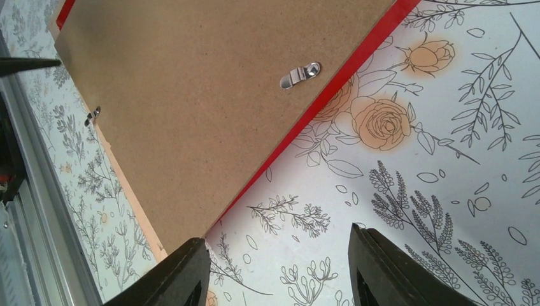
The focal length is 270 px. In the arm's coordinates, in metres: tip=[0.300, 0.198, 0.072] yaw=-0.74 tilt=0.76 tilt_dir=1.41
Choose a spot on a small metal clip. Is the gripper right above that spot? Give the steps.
Small metal clip: pixel (302, 73)
Going straight down, the gripper lands at: (331, 234)
Offset right in the image ~ -0.005 m
Offset up in the image ~ 0.084 m
Image right, in the arm's axes = (cos(yaw), sin(yaw)) = (cos(-0.74), sin(-0.74)) = (0.738, -0.674)
Image up, in the arm's axes = (-sin(yaw), cos(yaw)) = (0.674, 0.738)
Move = offset right * image right + offset up * image up = -0.005 * (0.738, -0.674) + 0.084 * (0.674, 0.738) = (0.053, 0.065) m
Goal = tip + move = (0.300, 0.198) + (0.053, 0.065) = (0.353, 0.263) m
Distance to move = sqrt(0.053**2 + 0.065**2) = 0.084 m
Lined up (within 0.02 m)? 0.084 >= 0.02, so no
